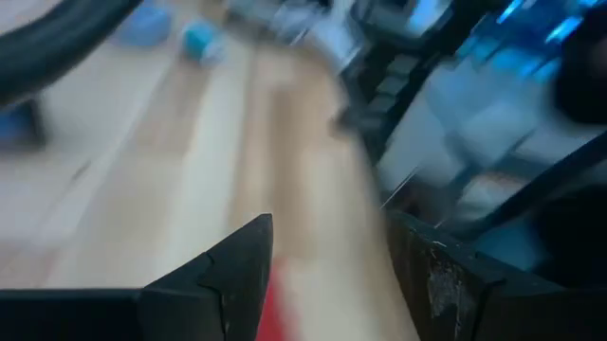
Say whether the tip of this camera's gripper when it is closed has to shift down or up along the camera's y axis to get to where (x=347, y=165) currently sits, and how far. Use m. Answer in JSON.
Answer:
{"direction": "up", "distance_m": 0.026}

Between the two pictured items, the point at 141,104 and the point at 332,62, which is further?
the point at 332,62

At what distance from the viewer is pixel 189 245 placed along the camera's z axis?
173mm

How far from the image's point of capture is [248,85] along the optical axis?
31.4 centimetres

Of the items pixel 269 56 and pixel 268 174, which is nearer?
pixel 268 174

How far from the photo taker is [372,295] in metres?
0.184

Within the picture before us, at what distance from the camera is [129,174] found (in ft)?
0.638

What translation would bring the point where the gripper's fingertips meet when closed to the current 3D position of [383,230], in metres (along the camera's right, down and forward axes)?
(0.047, 0.023, 0.115)

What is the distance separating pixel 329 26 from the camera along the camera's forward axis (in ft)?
1.347

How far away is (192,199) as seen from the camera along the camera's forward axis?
19.5cm

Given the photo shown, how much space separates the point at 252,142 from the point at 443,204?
0.496ft

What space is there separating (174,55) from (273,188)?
198mm

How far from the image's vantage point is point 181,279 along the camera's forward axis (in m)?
0.060

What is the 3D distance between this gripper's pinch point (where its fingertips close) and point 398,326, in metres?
0.103

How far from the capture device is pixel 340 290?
0.180 meters

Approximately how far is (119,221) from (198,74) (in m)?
0.182

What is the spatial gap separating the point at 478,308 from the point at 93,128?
246 millimetres

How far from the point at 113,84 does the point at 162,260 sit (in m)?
0.173

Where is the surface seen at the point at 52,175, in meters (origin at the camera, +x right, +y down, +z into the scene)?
(-0.149, 0.001, 0.178)

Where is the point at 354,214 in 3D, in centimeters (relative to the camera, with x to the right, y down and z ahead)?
(3.6, 3.0, 22.8)

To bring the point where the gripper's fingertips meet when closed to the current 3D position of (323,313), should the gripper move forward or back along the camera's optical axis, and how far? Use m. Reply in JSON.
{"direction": "forward", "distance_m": 0.057}

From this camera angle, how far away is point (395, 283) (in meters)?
0.194

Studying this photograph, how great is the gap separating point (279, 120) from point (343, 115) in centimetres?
7.9

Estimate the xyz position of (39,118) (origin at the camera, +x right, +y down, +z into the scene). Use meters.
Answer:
(-0.146, -0.030, 0.166)

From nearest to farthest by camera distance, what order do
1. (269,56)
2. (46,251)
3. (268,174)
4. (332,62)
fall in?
1. (46,251)
2. (268,174)
3. (269,56)
4. (332,62)

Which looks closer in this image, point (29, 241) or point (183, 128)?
point (29, 241)

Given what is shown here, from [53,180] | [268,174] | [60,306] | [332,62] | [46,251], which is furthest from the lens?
[332,62]
